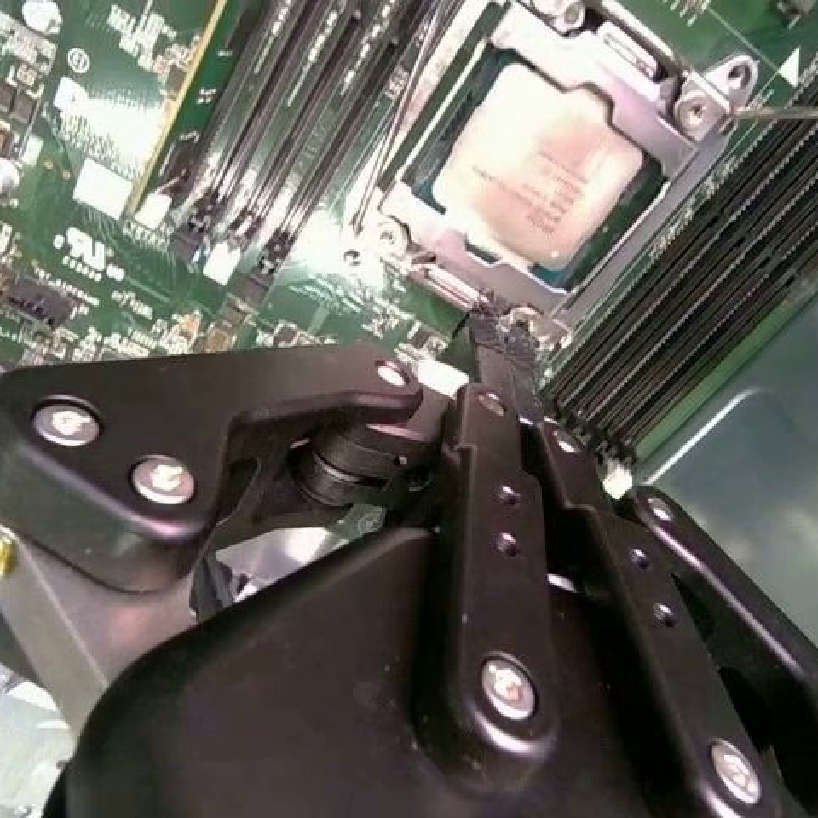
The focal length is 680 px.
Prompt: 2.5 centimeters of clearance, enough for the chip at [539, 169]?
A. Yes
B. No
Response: B

